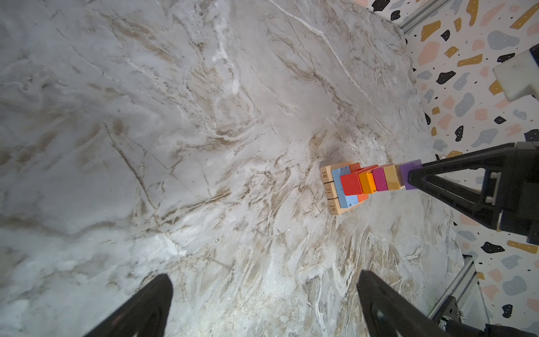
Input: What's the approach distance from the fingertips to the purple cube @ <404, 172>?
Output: about 5.8 in
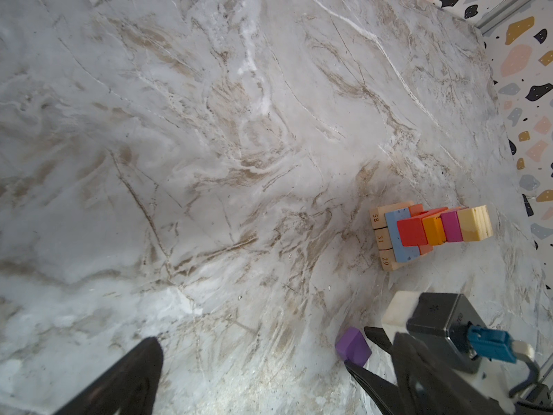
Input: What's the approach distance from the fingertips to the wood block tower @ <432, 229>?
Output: about 6.1 in
